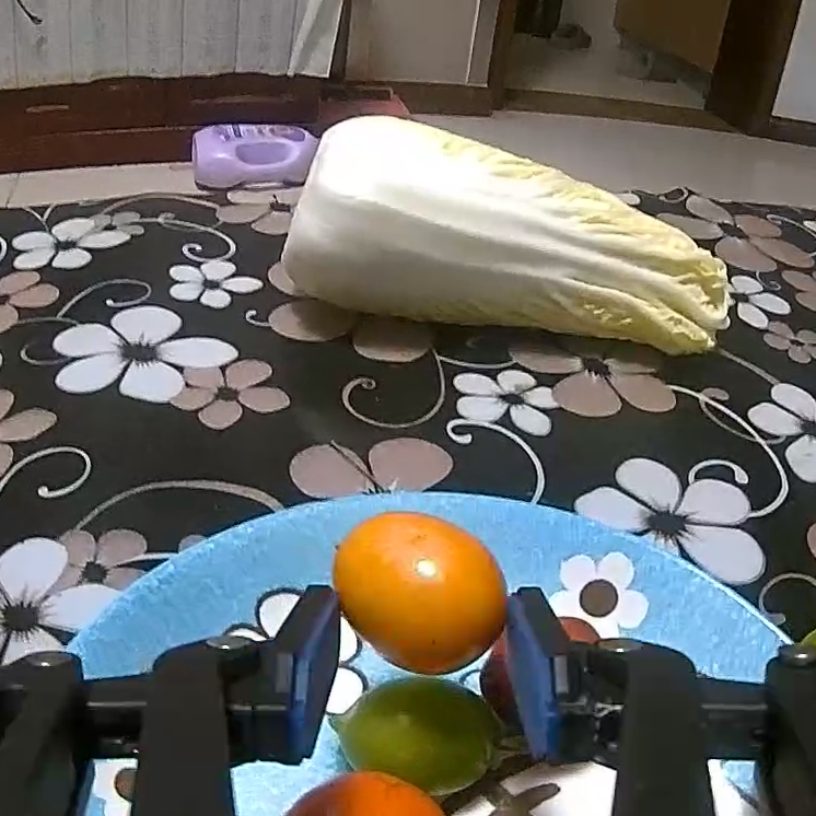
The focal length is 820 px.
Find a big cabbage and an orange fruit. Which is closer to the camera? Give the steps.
Big cabbage: pixel (491, 237), depth ≈ 33.0 cm
Orange fruit: pixel (420, 590), depth ≈ 15.1 cm
Compare the depths: 15.1 < 33.0
Closer: orange fruit
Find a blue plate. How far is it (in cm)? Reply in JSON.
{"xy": [689, 593], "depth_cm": 21.8}
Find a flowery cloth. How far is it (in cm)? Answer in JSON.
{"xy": [11, 353], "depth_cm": 31.7}
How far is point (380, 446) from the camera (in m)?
0.30
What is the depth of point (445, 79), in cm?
208.7
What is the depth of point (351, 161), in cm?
32.3
